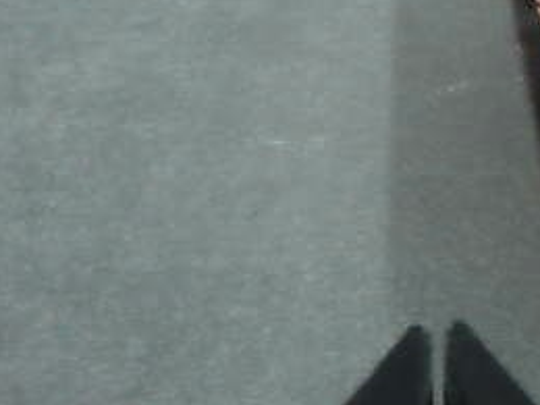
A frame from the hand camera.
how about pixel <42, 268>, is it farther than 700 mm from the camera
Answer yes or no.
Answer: no
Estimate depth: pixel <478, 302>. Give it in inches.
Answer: approx. 11.6 in
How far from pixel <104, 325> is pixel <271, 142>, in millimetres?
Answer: approx. 108 mm
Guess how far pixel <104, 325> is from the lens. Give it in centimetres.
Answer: approx. 31.0 cm
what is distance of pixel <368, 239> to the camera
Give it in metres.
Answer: approx. 0.326 m
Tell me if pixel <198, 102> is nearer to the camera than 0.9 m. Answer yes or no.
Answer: yes
